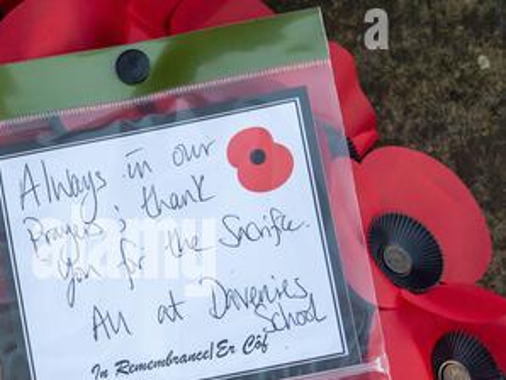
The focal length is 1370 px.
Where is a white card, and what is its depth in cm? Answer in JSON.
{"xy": [174, 257], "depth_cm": 41.0}
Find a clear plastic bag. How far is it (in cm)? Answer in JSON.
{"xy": [175, 258], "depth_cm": 41.0}
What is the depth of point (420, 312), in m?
0.418
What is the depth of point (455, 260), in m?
0.439
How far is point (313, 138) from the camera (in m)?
0.407
